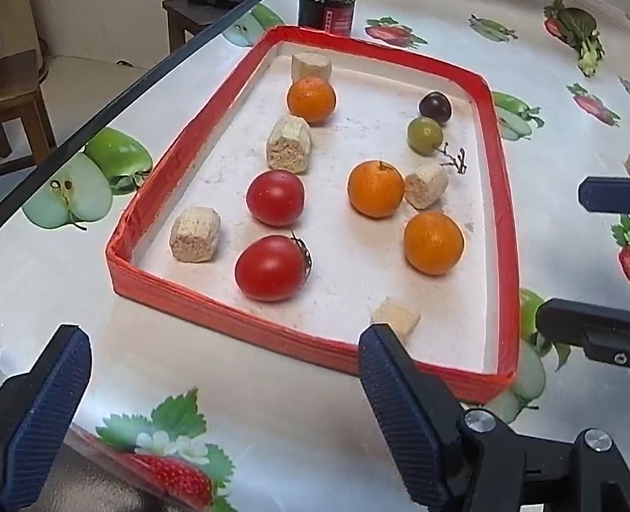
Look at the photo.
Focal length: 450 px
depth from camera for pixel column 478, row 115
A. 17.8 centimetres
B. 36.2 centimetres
B
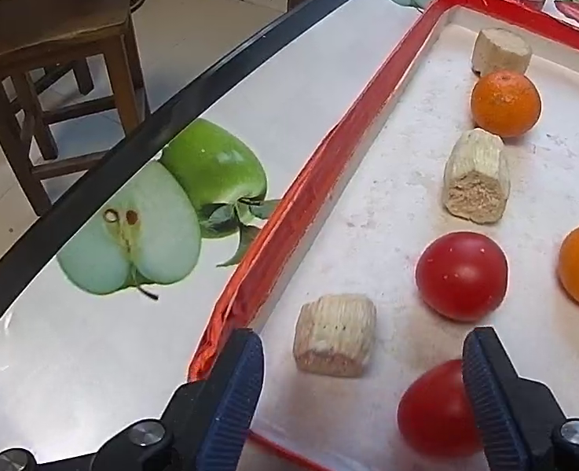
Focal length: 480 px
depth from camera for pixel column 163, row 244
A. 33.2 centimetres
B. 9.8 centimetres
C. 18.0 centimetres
C
